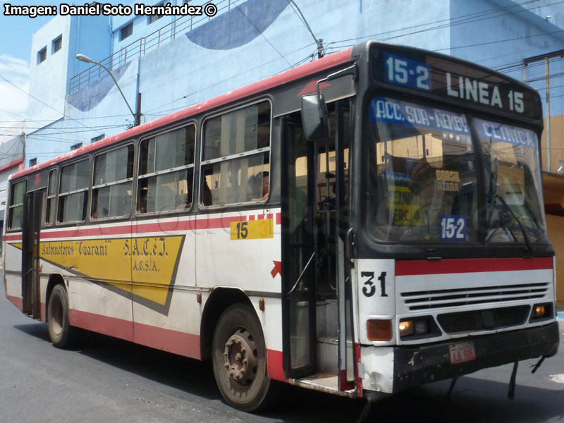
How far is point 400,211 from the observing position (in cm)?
469

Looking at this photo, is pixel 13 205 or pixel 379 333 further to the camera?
pixel 13 205

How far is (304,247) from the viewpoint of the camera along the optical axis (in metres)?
5.33

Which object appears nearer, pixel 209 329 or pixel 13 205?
pixel 209 329

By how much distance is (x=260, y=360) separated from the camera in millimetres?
5547

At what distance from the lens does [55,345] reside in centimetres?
981

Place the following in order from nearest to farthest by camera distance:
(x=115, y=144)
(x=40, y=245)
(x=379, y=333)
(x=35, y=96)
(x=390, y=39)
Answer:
1. (x=379, y=333)
2. (x=115, y=144)
3. (x=40, y=245)
4. (x=390, y=39)
5. (x=35, y=96)

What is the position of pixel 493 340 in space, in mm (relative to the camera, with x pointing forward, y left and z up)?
(4953, -1742, -1067)

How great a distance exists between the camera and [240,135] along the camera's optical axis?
5957 mm

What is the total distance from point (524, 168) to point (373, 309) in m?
2.26

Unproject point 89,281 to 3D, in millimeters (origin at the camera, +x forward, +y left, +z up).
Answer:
(8625, 2760, -1008)

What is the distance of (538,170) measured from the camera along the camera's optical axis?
5.80 meters

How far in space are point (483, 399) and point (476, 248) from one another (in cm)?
209

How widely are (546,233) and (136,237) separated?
15.3ft

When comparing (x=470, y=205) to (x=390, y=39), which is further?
(x=390, y=39)

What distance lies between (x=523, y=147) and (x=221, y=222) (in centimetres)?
300

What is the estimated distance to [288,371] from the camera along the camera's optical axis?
5.09 meters

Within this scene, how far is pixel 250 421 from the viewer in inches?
215

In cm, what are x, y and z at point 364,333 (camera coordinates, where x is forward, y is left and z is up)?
(450, -62, -91)

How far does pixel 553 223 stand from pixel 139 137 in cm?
1211

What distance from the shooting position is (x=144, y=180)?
743 cm

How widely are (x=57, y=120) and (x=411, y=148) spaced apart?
1304 inches

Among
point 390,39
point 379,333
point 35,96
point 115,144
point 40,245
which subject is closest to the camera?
point 379,333
